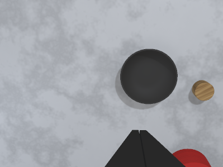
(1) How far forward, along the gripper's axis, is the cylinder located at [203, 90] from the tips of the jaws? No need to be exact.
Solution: That'd be 26 centimetres.
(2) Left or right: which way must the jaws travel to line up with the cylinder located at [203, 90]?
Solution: The cylinder located at [203, 90]? right.
